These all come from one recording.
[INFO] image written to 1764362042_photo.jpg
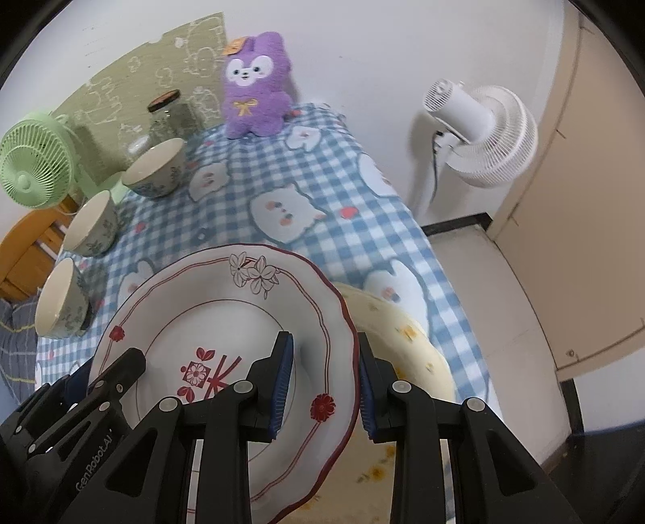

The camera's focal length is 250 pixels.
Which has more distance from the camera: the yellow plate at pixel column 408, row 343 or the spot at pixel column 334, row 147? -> The spot at pixel column 334, row 147 is further.
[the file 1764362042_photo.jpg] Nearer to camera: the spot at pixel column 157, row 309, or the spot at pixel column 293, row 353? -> the spot at pixel column 293, row 353
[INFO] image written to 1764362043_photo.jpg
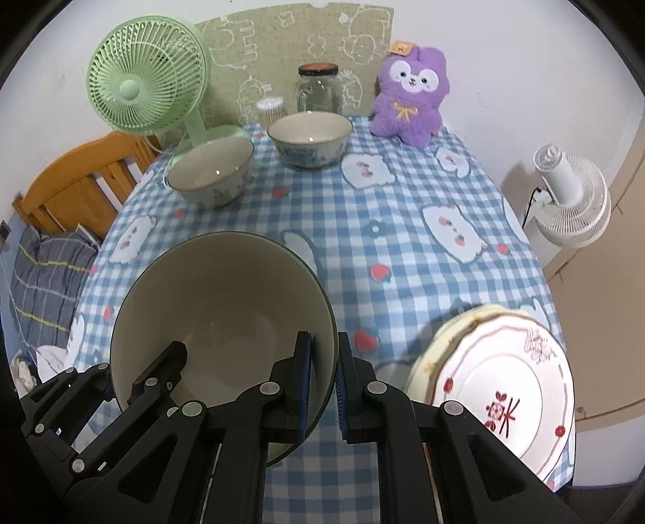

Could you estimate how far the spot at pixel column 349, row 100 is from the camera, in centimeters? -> That's 43.0 centimetres.
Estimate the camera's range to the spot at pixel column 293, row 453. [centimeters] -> Estimated at 17.4 centimetres.
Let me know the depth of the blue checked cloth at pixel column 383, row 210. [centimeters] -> I'd say 30.9 centimetres.
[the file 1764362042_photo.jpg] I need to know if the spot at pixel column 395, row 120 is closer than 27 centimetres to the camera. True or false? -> false
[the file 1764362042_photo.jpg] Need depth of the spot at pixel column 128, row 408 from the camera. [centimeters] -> About 10.4 centimetres.
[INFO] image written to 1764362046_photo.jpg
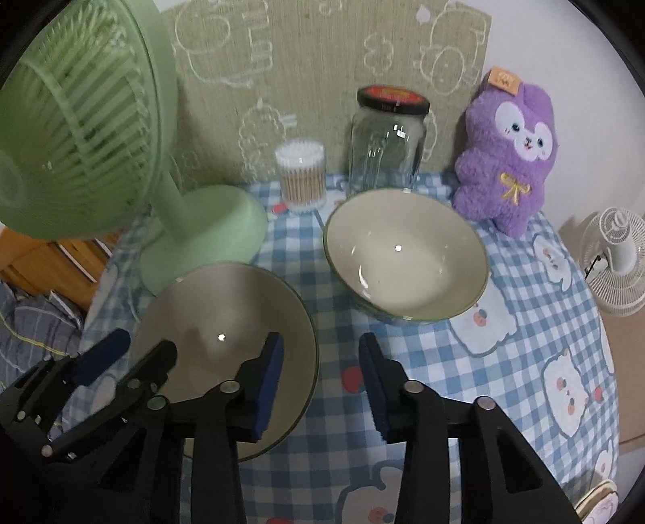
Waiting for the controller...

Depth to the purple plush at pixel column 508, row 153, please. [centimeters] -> It's roughly 19.4 centimetres from the lens.
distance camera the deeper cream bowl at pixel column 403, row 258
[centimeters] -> That's 20.8 centimetres.
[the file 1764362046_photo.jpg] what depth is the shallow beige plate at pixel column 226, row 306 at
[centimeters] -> Maybe 16.5 centimetres.
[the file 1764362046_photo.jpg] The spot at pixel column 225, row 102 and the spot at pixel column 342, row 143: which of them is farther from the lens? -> The more distant is the spot at pixel column 342, row 143.
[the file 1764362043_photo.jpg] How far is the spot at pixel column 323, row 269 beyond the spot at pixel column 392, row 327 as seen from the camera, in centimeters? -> 3.8 centimetres behind.
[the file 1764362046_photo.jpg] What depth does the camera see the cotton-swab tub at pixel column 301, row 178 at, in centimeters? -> Roughly 24.5 centimetres.
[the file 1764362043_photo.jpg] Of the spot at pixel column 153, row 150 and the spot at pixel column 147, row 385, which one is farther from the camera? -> The spot at pixel column 153, row 150 is farther.
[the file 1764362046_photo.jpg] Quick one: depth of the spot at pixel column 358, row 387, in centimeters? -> Somewhere near 17.6 centimetres.
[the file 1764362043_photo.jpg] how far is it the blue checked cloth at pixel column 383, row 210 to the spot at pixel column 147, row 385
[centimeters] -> My estimate is 30.8 centimetres.
